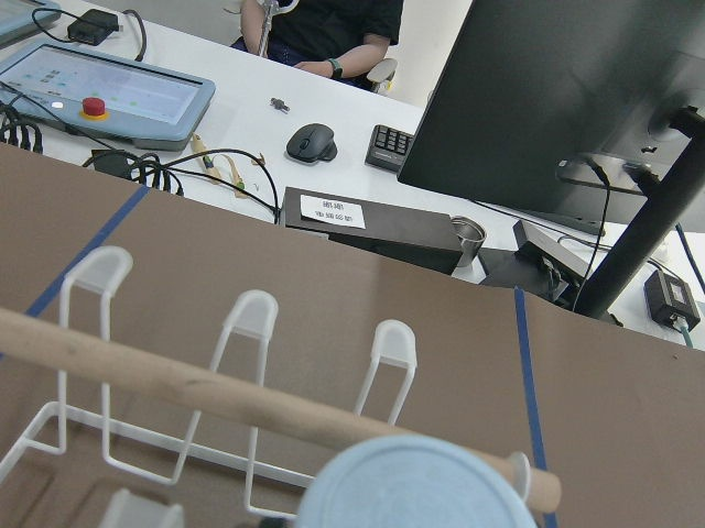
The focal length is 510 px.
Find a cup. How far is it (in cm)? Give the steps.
Pixel: (470, 233)
Edge pixels: (467, 218), (472, 260)
Size in the image = √((472 − 467)² + (260 − 218)²) = 42 px
Physical size ≈ 6.3 cm
Distance from the camera = focal length × physical size / size in the image = 510 × 6.3 / 42 = 76.5 cm
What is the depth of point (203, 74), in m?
0.958
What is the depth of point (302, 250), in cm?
50.4
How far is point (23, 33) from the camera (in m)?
0.870
